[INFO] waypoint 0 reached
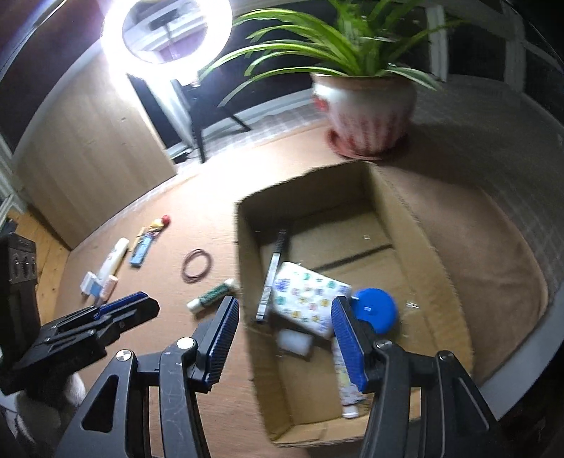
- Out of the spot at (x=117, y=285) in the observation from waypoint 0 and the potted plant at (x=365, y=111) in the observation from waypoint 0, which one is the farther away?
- the spot at (x=117, y=285) in the observation from waypoint 0
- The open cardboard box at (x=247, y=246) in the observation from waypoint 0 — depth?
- 24.2 centimetres
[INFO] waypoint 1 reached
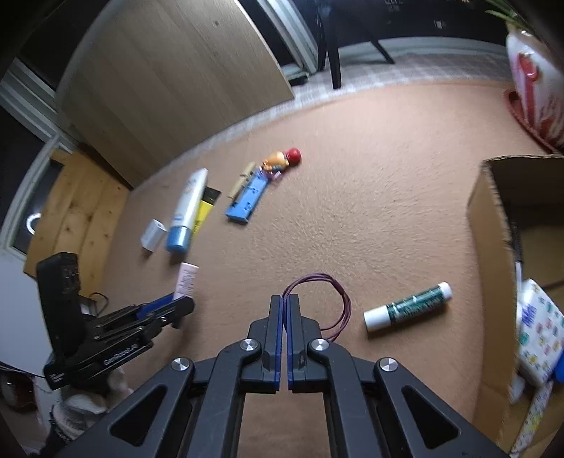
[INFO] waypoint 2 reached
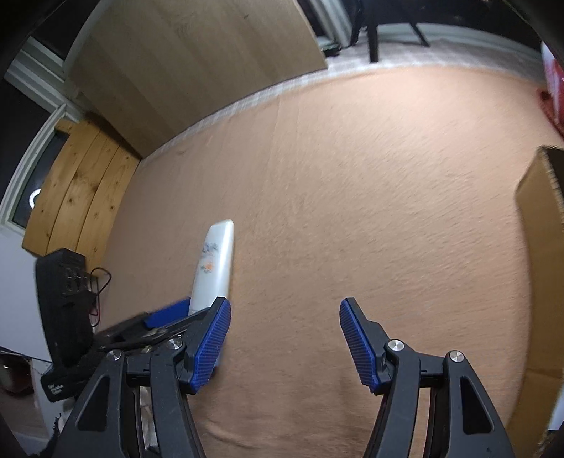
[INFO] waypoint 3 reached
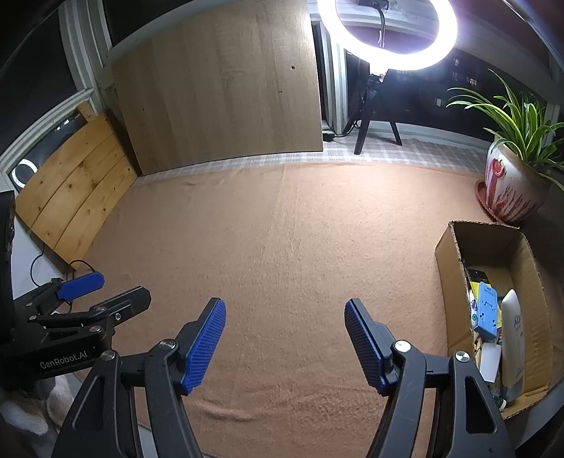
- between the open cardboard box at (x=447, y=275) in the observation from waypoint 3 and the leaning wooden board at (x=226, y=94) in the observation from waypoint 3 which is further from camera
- the leaning wooden board
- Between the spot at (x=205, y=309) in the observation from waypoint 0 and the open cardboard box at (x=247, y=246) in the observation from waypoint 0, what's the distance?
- 10.4 centimetres
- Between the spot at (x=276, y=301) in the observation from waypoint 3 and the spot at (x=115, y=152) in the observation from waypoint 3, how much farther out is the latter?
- 25.3 centimetres
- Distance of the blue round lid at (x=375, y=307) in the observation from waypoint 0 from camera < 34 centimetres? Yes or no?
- yes
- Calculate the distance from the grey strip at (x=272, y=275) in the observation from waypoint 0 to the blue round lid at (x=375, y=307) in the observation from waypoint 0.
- 10.8 centimetres
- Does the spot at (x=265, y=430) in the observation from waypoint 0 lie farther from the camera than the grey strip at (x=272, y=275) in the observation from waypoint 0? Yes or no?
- no
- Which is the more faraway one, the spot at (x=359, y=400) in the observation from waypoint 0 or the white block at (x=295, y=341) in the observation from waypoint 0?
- the white block at (x=295, y=341) in the observation from waypoint 0
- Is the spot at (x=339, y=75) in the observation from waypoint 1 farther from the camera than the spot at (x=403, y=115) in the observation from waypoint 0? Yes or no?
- yes
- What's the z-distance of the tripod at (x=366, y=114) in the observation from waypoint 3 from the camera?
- 41.9 centimetres
